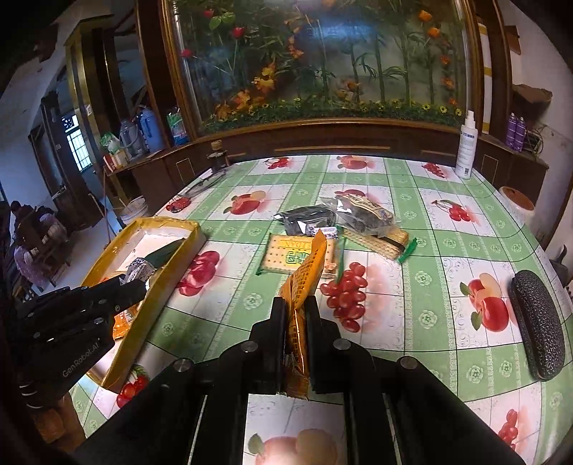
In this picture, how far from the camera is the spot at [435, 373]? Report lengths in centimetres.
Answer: 15.1 centimetres.
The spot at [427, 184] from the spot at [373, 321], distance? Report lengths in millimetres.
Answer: 347 millimetres.
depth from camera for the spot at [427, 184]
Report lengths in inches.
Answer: 15.5 inches.
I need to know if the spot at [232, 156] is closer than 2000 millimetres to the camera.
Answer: Yes.
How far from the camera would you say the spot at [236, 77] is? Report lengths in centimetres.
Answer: 98.9 centimetres.
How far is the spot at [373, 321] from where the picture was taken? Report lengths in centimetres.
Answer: 20.9 centimetres.
